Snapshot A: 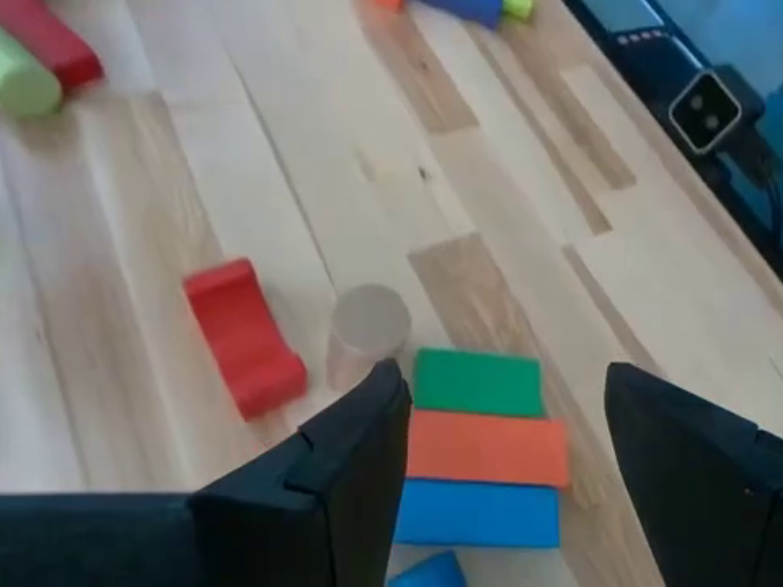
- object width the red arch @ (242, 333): 3 centimeters
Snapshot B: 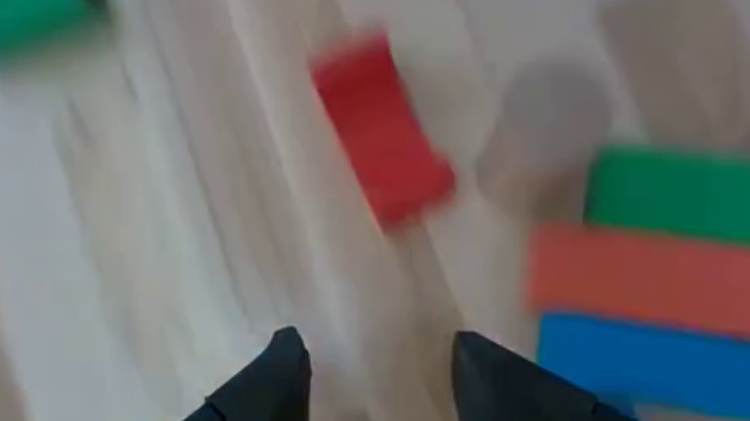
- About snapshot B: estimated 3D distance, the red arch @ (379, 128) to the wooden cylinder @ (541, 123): 7 centimeters
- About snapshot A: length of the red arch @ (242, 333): 7 centimeters
